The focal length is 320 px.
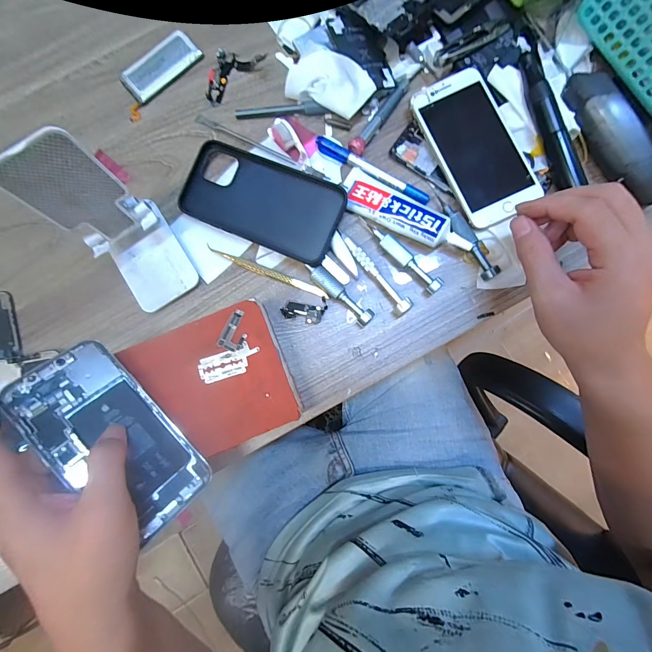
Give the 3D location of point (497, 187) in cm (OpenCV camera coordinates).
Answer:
(16.9, -13.7, 31.7)

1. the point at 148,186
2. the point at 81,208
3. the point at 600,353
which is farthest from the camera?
the point at 148,186

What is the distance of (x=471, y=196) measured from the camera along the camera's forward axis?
317 mm

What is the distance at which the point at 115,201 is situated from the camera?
27.9 centimetres

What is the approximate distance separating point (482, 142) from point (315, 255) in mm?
203

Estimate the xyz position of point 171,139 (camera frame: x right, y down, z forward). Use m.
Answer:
(-0.169, -0.203, 0.349)

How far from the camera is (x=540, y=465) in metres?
0.967

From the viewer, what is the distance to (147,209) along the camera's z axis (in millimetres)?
300

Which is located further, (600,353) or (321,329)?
(321,329)

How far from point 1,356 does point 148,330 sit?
0.456ft

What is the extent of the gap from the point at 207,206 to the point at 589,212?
0.329m

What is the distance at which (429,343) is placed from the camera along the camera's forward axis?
0.318 metres

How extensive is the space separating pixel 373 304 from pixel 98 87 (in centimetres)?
38.5

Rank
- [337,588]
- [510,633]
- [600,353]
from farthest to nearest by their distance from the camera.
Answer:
[337,588], [600,353], [510,633]

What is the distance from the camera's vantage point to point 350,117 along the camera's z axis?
32.8 cm

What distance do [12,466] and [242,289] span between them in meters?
0.214

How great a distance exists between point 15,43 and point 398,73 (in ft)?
1.416

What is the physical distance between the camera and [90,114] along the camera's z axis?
0.350m

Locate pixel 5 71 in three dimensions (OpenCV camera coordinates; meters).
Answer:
(-0.356, -0.283, 0.356)

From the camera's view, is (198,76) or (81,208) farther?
(198,76)

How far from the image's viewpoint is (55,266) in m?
0.336

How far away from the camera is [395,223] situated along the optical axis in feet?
1.028

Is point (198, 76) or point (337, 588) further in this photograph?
point (198, 76)
